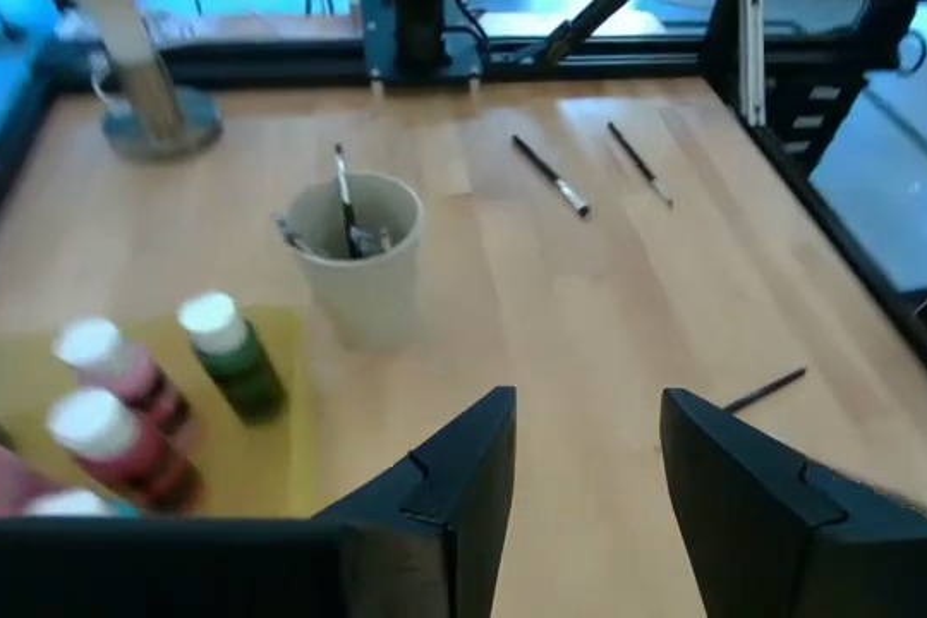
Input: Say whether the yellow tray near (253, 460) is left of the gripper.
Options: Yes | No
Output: Yes
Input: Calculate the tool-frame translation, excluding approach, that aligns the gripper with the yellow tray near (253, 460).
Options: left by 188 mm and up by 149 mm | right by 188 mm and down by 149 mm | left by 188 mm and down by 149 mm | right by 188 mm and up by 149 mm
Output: left by 188 mm and down by 149 mm
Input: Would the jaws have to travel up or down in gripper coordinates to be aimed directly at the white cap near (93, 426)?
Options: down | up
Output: down
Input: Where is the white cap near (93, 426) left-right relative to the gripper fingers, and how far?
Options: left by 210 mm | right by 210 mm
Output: left by 210 mm
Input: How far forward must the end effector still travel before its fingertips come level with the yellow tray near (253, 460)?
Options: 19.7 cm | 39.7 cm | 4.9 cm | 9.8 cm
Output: 19.7 cm
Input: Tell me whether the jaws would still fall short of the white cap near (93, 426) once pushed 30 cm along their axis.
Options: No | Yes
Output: No
